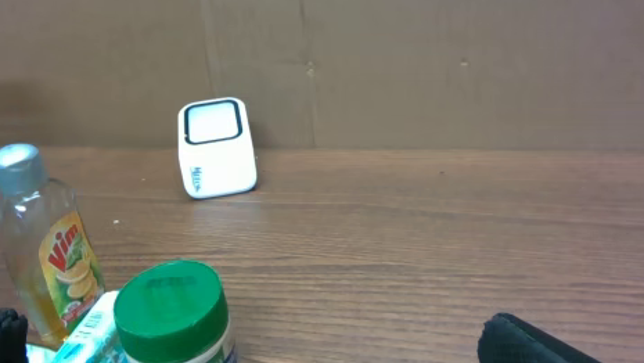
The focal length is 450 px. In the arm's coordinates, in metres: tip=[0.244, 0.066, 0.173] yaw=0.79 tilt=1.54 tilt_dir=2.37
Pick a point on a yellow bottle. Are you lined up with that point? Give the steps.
Yellow bottle: pixel (45, 243)
Spot straight below the gripper: below the picture
Offset right in the picture ≈ -0.165 m
Offset up in the picture ≈ 0.181 m
Picture right, in the arm's axes = (cos(yaw), sin(yaw)) = (cos(0.79), sin(0.79)) = (0.704, 0.710)
Picture up, in the arm's axes = (-sin(yaw), cos(yaw)) = (-0.710, 0.704)
Move = offset right × picture right + offset up × picture up = -0.165 × (0.704, 0.710) + 0.181 × (-0.710, 0.704) = (-0.245, 0.010) m
Goal = tip + move = (0.244, 0.066) + (-0.245, 0.010) = (-0.001, 0.076) m
Distance to move = √((-0.245)² + 0.010²) = 0.245 m
Lined up (within 0.02 m)? 0.245 ≥ 0.02, so no
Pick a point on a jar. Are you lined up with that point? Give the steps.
Jar: pixel (171, 305)
Spot straight below the gripper: below the picture
Offset right in the picture ≈ -0.072 m
Offset up in the picture ≈ 0.130 m
Picture right, in the arm's axes = (cos(yaw), sin(yaw)) = (cos(0.79), sin(0.79)) = (0.704, 0.710)
Picture up, in the arm's axes = (-sin(yaw), cos(yaw)) = (-0.710, 0.704)
Move = offset right × picture right + offset up × picture up = -0.072 × (0.704, 0.710) + 0.130 × (-0.710, 0.704) = (-0.143, 0.040) m
Goal = tip + move = (0.244, 0.066) + (-0.143, 0.040) = (0.101, 0.106) m
Distance to move = √((-0.143)² + 0.040²) = 0.148 m
Lined up (within 0.02 m)? 0.148 ≥ 0.02, so no
